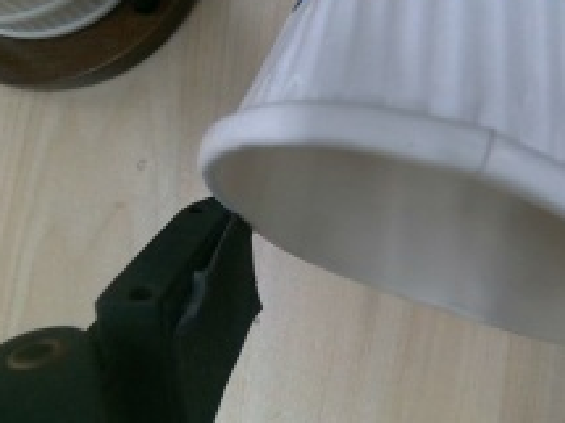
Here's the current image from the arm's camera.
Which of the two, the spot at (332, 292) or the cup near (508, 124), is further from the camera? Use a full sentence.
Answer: When the spot at (332, 292) and the cup near (508, 124) are compared by camera distance, the farther is the spot at (332, 292).
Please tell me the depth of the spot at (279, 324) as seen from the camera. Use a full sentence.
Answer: The spot at (279, 324) is at a depth of 7.4 in.
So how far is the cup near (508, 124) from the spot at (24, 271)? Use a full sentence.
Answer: The direct distance between the cup near (508, 124) and the spot at (24, 271) works out to 7.4 in.
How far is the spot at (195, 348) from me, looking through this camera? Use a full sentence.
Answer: The camera is separated from the spot at (195, 348) by 3.1 in.
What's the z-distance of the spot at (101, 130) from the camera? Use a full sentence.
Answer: Relative to the camera, the spot at (101, 130) sits at a depth of 7.9 in.
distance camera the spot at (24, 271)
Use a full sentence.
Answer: In this image, the depth of the spot at (24, 271) is roughly 8.0 in.
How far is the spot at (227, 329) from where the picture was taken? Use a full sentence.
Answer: Measured from the camera, the spot at (227, 329) is 3.6 in away.
